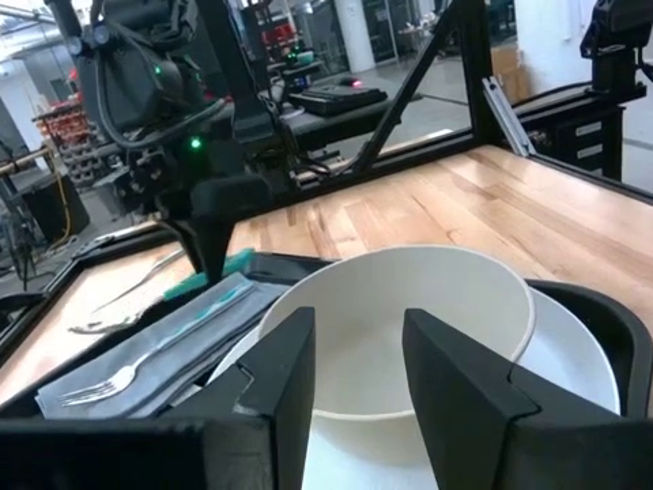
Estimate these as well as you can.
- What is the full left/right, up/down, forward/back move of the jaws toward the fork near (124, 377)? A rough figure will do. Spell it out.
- Left by nineteen centimetres, then down by nineteen centimetres, then forward by twenty-four centimetres.
